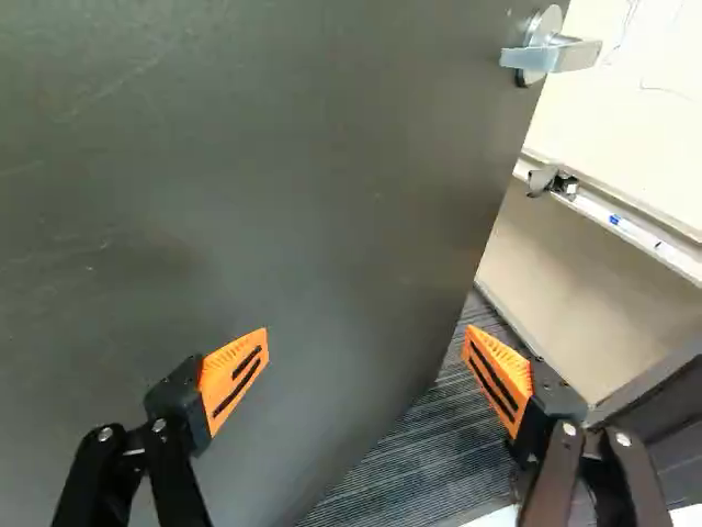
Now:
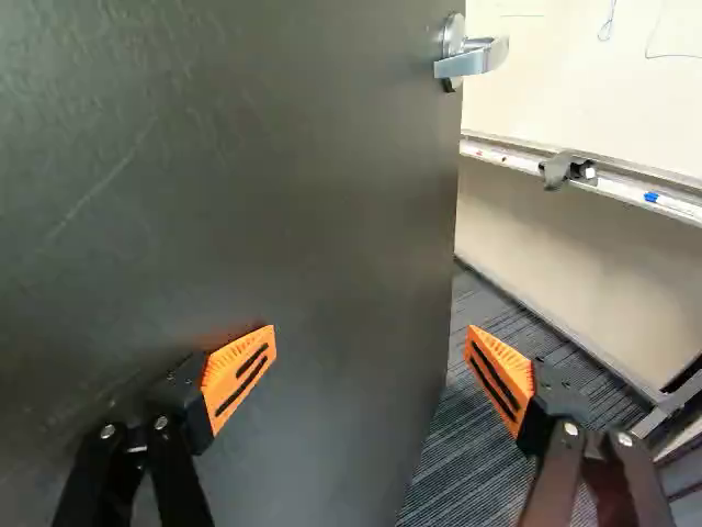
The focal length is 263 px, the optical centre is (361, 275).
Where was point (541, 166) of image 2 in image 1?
[530, 173]
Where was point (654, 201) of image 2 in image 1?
[616, 223]
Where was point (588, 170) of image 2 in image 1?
[570, 186]
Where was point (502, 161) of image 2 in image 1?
hidden
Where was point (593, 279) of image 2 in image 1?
[558, 292]
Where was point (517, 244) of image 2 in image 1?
[502, 248]
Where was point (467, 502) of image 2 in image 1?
[393, 454]
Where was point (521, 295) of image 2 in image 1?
[494, 297]
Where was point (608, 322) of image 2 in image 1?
[561, 333]
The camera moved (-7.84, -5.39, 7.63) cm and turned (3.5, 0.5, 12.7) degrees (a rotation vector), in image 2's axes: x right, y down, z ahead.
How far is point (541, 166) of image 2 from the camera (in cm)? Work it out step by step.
In image 1: (530, 173)
Lens distortion: small
Without the rotation = (530, 173) rotated by (-3.5, -0.5, -12.7) degrees = (499, 158)
Disparity in x = 499 - 541 = -42 px
Pixels from centre = 499 - 361 = 138 px
Depth = (focal length * move right - pixels from centre * move ahead) / disparity = (263 * (-7.84) - 138 * 7.63) / (-42) = (-2061.92 - 1052.94) / (-42) = -3114.86 / (-42) = 74.2 cm
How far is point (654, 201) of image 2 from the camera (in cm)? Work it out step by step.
In image 1: (616, 223)
Lens distortion: too large to triangulate
Estimated depth ~ 56.1 cm
